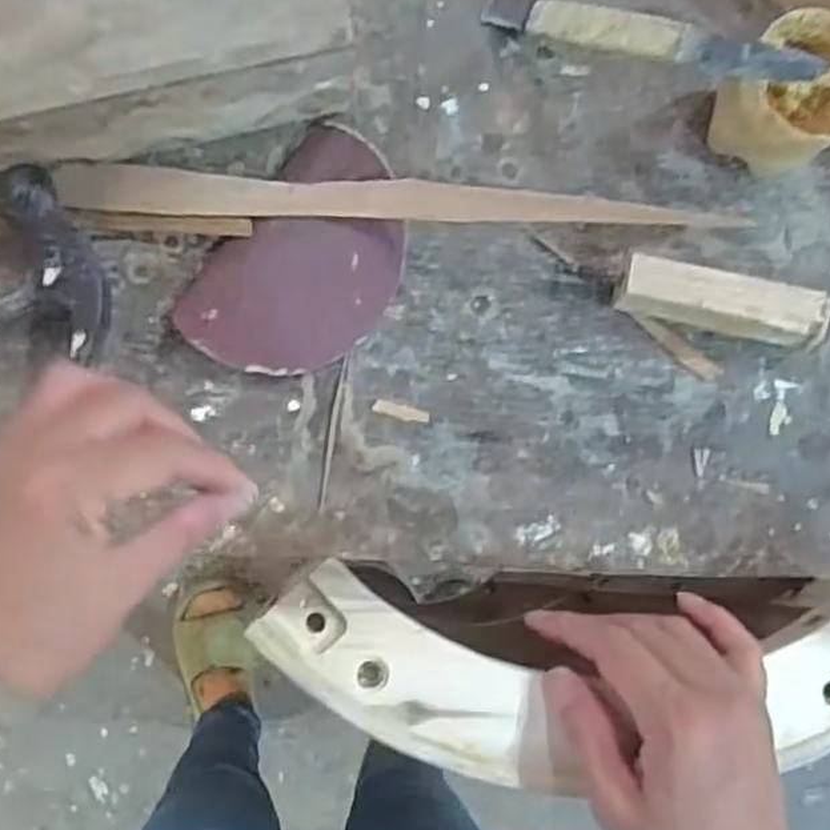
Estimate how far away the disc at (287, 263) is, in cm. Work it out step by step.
Edges: (376, 148), (208, 357)
True size ~ 12.5 cm
Apparent size = sqrt((376 - 208)**2 + (357 - 148)**2) = 268 px
Focal length ~ 840 px
Distance = focal length * true size / apparent size = 840 * 12.5 / 268 = 39.2 cm
